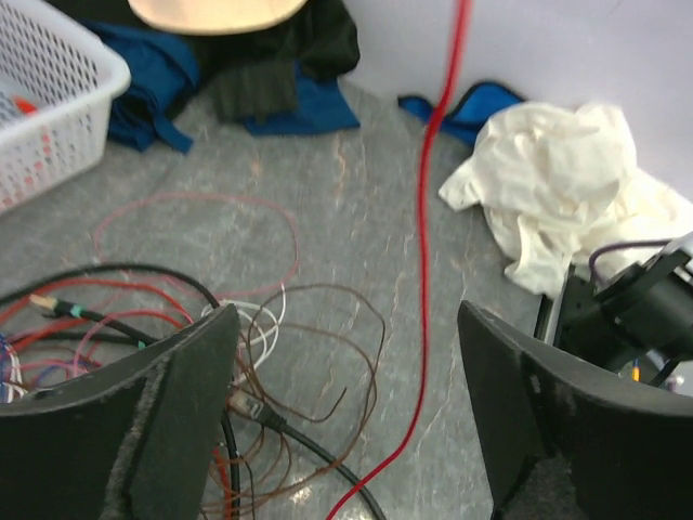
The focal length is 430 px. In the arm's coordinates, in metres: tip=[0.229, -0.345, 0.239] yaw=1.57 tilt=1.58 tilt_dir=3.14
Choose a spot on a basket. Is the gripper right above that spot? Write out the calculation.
Basket: at (61, 78)
Going straight down, the gripper lands at: (284, 472)
Gap right in the image ≈ -0.259 m
Gap up in the image ≈ 0.323 m
Image right, in the arm's axes = (cos(yaw), sin(yaw)) = (cos(1.57), sin(1.57)) = (0.001, 1.000)
Image up, in the arm's axes = (-sin(yaw), cos(yaw)) = (-1.000, 0.001)
Move = gap right × image right + gap up × image up = -0.259 × (0.001, 1.000) + 0.323 × (-1.000, 0.001) = (-0.323, -0.259) m
Goal = tip + move = (0.229, -0.345) + (-0.323, -0.259) = (-0.094, -0.604) m
Distance to move = √((-0.323)² + (-0.259)²) = 0.414 m
Lined up (within 0.02 m)? 0.414 ≥ 0.02, so no
